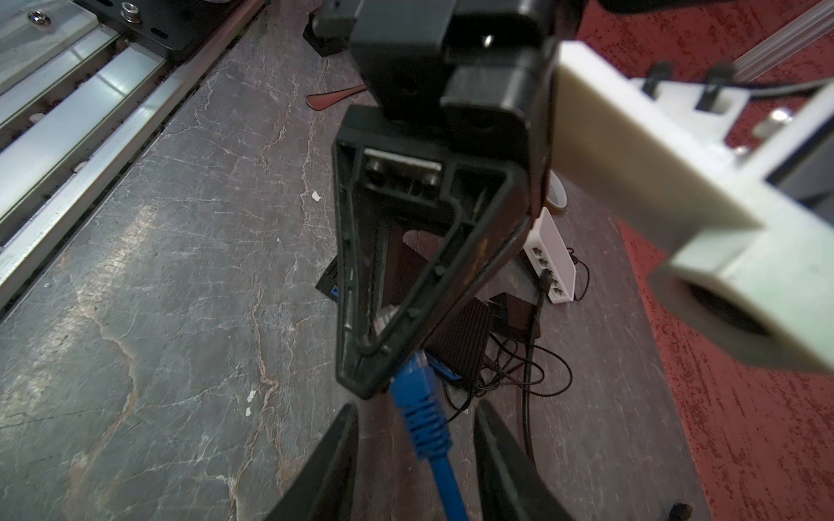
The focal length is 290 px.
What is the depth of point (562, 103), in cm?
8.6
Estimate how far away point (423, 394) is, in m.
0.090
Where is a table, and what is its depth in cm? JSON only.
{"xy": [158, 271], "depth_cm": 17.9}
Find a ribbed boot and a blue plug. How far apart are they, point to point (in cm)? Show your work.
Ribbed boot: at (427, 423), depth ~ 8.8 cm
Blue plug: at (413, 383), depth ~ 9.2 cm
Gap across the image ~ 1.0 cm
Depth gap = 9.2 - 8.8 = 0.4 cm
Total distance = sqrt(gap across the image**2 + depth gap**2) = sqrt(1.0**2 + 0.4**2) = 1.1 cm
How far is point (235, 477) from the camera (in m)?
0.161
